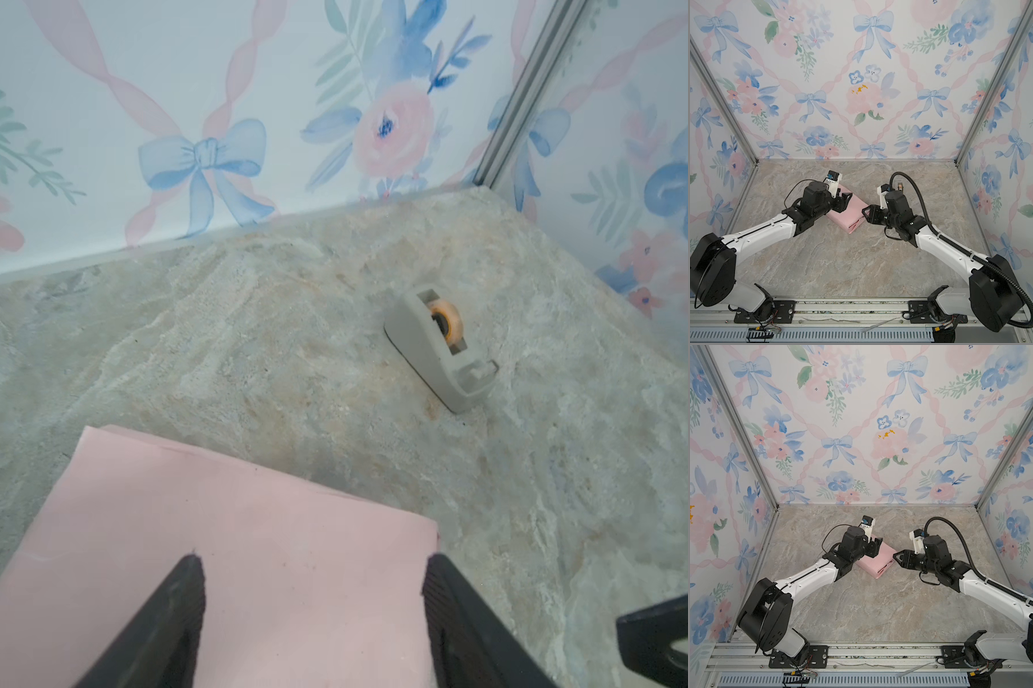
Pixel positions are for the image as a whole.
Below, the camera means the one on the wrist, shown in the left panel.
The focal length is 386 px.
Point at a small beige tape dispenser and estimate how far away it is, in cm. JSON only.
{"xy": [438, 351], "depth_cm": 36.6}
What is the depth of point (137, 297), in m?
0.389
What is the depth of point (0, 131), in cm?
32.5
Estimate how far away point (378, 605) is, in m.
0.193
